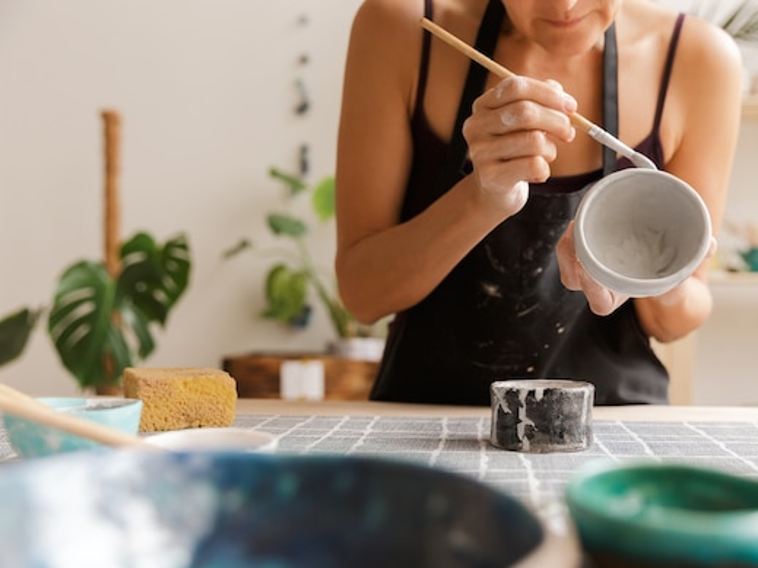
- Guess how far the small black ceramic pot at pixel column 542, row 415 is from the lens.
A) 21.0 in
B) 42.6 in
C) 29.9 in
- B)
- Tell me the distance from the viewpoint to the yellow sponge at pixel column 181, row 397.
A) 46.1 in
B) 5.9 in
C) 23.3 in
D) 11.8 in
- A)
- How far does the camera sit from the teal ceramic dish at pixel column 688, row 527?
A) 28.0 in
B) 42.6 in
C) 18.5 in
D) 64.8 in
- A)
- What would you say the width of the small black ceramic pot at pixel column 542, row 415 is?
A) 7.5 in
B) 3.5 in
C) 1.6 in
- B)
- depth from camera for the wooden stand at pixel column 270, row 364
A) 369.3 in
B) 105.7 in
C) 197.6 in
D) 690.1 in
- B)
